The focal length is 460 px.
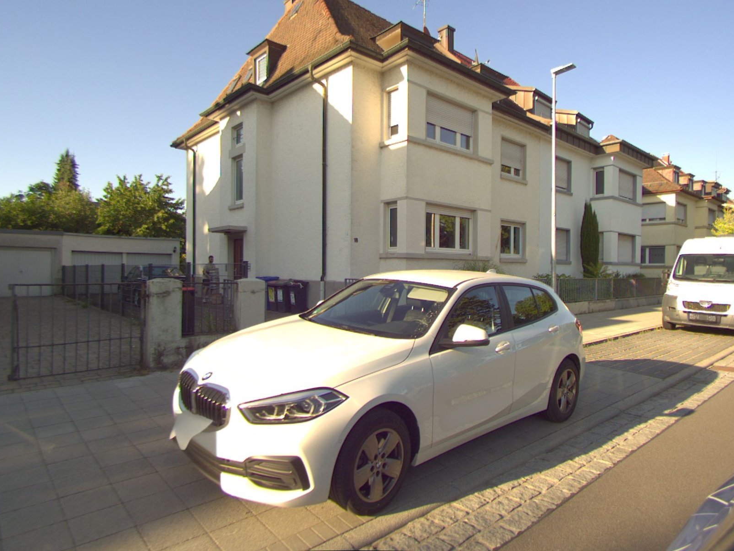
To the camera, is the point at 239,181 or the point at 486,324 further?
the point at 239,181

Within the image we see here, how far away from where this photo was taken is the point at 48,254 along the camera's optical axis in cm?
2039

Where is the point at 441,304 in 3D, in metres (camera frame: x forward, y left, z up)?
(3.76, -0.61, -0.23)

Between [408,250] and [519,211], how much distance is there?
7726 millimetres

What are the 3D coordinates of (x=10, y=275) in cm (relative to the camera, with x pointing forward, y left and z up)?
(1949, 1550, 1)

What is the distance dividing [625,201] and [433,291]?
22654mm

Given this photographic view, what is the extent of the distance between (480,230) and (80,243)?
59.9ft

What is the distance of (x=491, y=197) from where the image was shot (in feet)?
49.1

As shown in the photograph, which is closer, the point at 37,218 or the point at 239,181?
the point at 239,181

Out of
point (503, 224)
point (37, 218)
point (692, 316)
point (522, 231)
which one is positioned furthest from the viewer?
point (37, 218)

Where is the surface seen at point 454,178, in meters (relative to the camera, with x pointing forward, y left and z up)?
(13.61, -2.61, 2.77)

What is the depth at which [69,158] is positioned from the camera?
51001 mm

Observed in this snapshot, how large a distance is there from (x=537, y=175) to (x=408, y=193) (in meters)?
9.09

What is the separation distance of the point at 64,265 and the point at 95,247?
1.50 m

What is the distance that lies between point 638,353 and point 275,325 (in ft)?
24.1

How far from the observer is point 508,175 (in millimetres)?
17358

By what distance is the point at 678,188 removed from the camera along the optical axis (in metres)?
32.0

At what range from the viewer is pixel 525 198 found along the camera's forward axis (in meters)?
18.3

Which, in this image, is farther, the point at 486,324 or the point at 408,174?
the point at 408,174

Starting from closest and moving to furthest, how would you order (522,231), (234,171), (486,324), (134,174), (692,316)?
(486,324) → (692,316) → (234,171) → (522,231) → (134,174)

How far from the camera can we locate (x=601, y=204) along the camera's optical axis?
22308 millimetres

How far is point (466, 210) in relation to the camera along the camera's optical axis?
14356mm

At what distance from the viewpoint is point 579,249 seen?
71.1ft
